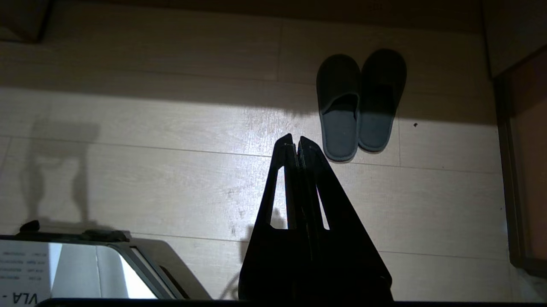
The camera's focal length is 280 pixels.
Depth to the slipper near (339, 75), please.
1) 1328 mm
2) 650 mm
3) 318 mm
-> 2)
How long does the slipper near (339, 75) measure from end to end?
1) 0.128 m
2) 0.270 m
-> 2)
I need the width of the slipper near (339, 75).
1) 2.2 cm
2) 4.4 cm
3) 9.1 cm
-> 3)
